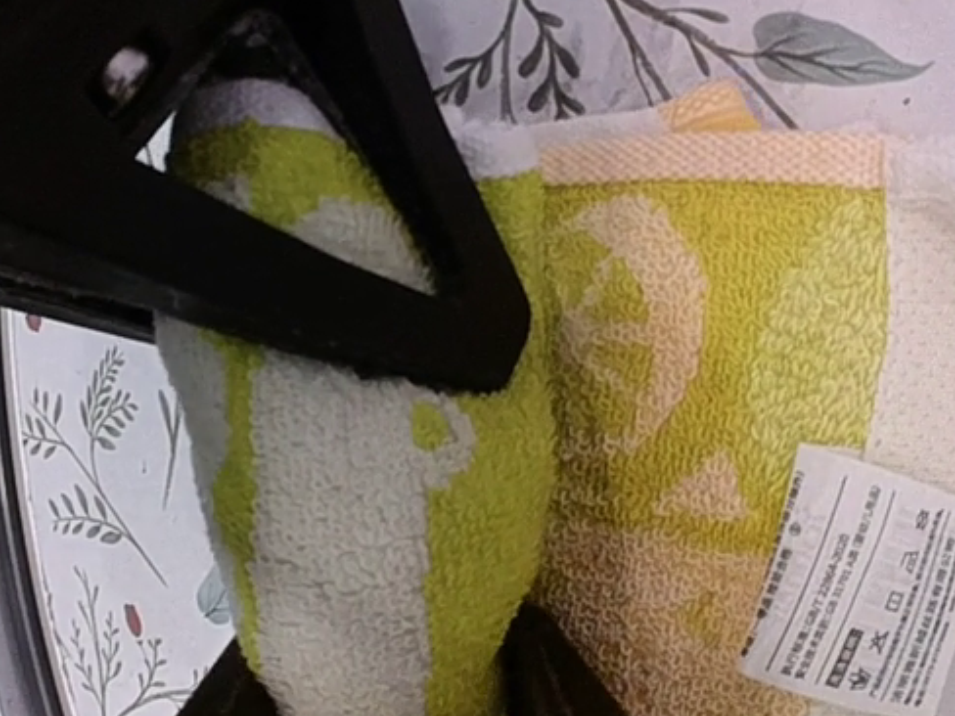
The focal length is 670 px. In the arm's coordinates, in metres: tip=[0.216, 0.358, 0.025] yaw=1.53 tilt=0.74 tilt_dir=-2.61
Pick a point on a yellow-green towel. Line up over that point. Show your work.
Yellow-green towel: at (347, 480)
Where the gripper would land: (397, 639)
Gap right in the image ≈ 0.007 m, after correcting for the viewing angle (in raw pixels, the point is left of the landing spot)
Gap up in the image ≈ 0.028 m
Image right, in the arm's axes = (cos(yaw), sin(yaw)) = (cos(1.53), sin(1.53)) = (0.041, 0.999)
Image up, in the arm's axes = (-sin(yaw), cos(yaw)) = (-0.999, 0.041)
Move = gap right × image right + gap up × image up = 0.007 × (0.041, 0.999) + 0.028 × (-0.999, 0.041) = (-0.028, 0.008) m
New position = tip + move = (0.216, 0.358) + (-0.028, 0.008) = (0.188, 0.366) m
Distance to move = √((-0.028)² + 0.008²) = 0.029 m
Lined up to begin with (within 0.02 m)? 0.029 ≥ 0.02, so no
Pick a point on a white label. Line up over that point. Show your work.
White label: at (865, 578)
Where the gripper would land: (397, 639)
Gap right in the image ≈ 0.069 m
Gap up in the image ≈ 0.008 m
Image right, in the arm's axes = (cos(yaw), sin(yaw)) = (cos(1.53), sin(1.53)) = (0.041, 0.999)
Image up, in the arm's axes = (-sin(yaw), cos(yaw)) = (-0.999, 0.041)
Move = gap right × image right + gap up × image up = 0.069 × (0.041, 0.999) + 0.008 × (-0.999, 0.041) = (-0.005, 0.069) m
New position = tip + move = (0.216, 0.358) + (-0.005, 0.069) = (0.211, 0.427) m
Distance to move = √((-0.005)² + 0.069²) = 0.069 m
Lined up to begin with (within 0.02 m)? 0.069 ≥ 0.02, so no
